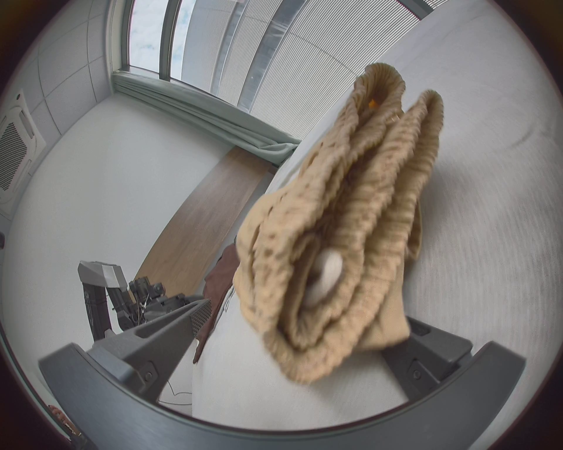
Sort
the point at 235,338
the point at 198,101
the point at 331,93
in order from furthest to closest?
the point at 198,101 > the point at 331,93 > the point at 235,338

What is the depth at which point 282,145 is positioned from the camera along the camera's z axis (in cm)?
109.0

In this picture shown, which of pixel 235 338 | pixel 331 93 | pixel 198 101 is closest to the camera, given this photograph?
pixel 235 338

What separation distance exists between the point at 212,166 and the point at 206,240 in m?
0.639

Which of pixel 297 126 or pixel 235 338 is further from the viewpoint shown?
pixel 297 126

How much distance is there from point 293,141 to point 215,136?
0.736 meters

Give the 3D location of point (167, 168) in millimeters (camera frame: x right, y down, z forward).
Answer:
(-903, -451, 997)

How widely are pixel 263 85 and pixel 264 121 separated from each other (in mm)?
278

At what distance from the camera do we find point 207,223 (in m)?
0.966

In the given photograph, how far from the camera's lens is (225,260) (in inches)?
20.80

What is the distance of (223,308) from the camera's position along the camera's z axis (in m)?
0.384

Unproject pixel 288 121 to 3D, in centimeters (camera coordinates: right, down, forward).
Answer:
(5.4, -80.8, 103.7)

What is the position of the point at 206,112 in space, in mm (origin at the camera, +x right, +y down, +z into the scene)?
(-623, -942, 1010)

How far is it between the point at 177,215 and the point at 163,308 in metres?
0.826

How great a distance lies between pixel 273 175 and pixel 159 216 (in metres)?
0.971

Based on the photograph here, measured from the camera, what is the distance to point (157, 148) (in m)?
0.995

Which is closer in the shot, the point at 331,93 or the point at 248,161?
the point at 331,93

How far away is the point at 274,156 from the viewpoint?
1167mm

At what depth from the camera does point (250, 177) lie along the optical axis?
47.64 inches

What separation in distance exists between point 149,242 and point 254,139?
1.080 meters

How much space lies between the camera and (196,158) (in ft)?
3.665

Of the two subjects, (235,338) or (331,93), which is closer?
(235,338)

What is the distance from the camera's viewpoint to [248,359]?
14.1cm
